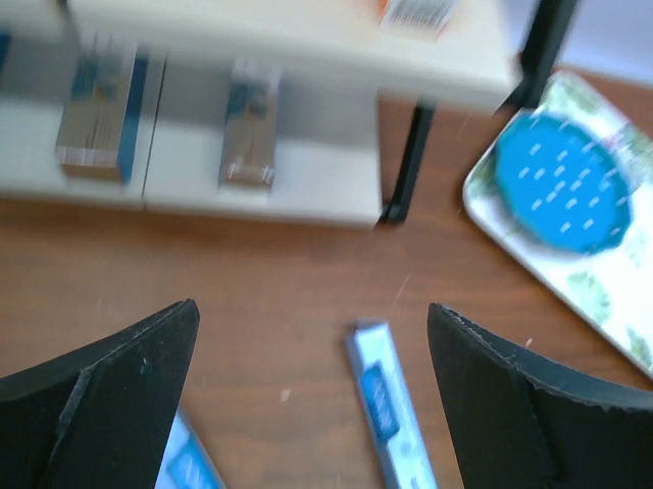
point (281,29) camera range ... 8 inches
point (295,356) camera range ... 15 inches
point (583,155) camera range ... 21 inches
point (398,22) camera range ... 8 inches
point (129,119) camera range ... 14 inches
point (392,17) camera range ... 9 inches
